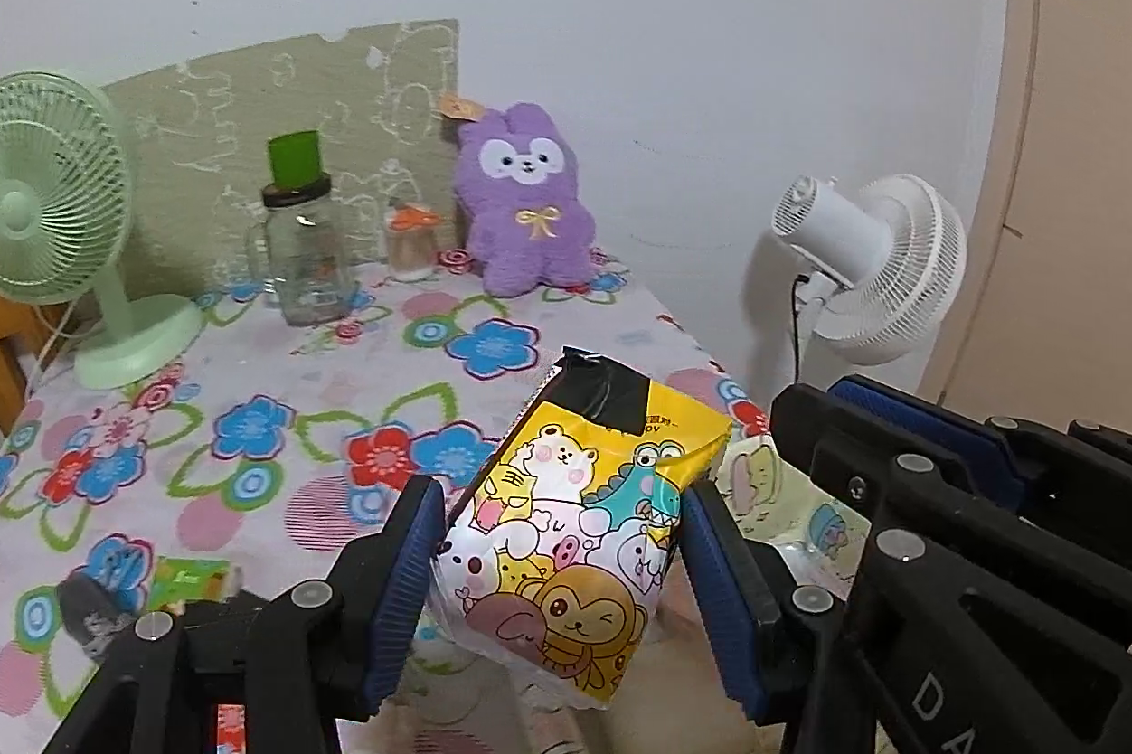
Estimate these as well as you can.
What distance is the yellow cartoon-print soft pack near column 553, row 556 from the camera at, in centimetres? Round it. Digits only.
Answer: 10
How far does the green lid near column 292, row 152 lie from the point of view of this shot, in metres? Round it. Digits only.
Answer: 0.45
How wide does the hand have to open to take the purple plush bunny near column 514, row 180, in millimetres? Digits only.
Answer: 120
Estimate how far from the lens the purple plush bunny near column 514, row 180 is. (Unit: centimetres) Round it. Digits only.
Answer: 55
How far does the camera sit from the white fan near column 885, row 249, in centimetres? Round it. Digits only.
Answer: 65
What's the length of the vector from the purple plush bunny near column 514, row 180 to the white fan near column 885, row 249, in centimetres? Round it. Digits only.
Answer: 50
